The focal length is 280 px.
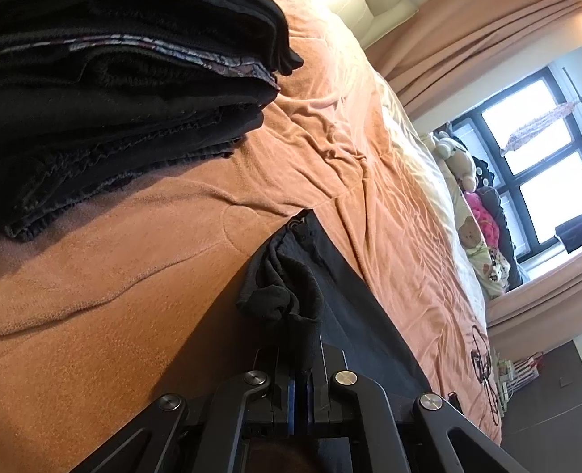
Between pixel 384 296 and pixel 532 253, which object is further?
pixel 532 253

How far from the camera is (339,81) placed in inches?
19.72

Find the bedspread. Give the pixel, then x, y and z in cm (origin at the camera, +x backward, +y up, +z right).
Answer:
(115, 299), at (-12.7, -3.3, -9.6)

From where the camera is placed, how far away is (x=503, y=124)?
1681mm

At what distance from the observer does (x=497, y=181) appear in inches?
74.10

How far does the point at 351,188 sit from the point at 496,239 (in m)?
1.633

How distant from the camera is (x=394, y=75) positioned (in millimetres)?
1272

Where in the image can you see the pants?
[290, 285]

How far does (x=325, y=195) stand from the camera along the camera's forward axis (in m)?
0.400

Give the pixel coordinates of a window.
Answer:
(535,155)

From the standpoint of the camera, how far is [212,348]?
15.8 cm

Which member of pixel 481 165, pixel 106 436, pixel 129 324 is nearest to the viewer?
pixel 106 436

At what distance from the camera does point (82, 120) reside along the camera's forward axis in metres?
0.074

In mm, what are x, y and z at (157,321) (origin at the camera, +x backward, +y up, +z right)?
(-140, -48, -77)

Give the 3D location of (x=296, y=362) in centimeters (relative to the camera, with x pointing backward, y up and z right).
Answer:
(-8.6, -4.2, 0.2)

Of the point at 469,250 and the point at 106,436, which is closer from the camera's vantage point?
the point at 106,436

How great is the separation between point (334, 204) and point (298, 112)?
0.157 meters

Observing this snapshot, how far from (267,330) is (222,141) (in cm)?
18.2

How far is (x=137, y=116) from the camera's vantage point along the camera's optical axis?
102 millimetres

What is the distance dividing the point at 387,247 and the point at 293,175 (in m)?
0.215
